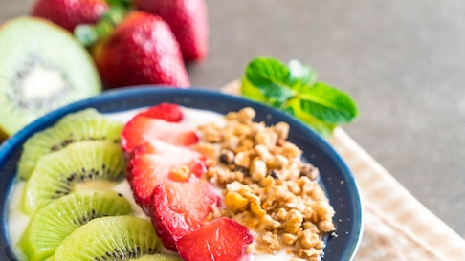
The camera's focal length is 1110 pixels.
**Can I get the width of the strawberry with green stem near (134,50)?**
About 0.039 metres

**Can I get the width of the sliced strawberry near (161,168)?**
About 0.030 metres

**Give an estimate of the overall length of the mint leaf sprig.**
About 0.054 metres

**The strawberry with green stem near (134,50) — real length?**
About 0.059 metres

**Distance of the mint leaf sprig from the lens?**
About 0.504 metres

**closer to camera: the yogurt bowl with fruit near (167,218) or the strawberry with green stem near (134,50)?**
The yogurt bowl with fruit

